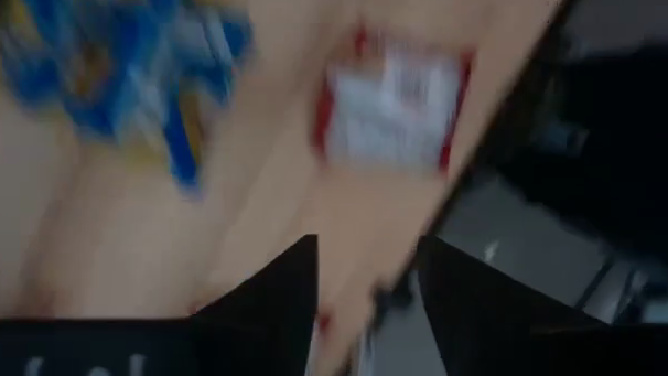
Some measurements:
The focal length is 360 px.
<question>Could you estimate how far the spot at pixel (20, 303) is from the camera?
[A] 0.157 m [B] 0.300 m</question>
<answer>[B] 0.300 m</answer>
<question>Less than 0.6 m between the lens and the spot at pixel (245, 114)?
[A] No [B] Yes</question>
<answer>[B] Yes</answer>
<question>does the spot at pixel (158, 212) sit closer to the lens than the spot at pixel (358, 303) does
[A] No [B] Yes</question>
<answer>[B] Yes</answer>
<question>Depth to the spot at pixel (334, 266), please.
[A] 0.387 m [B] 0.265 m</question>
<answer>[A] 0.387 m</answer>
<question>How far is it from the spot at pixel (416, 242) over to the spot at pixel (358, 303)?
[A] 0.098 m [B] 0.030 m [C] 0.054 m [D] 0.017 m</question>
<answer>[A] 0.098 m</answer>
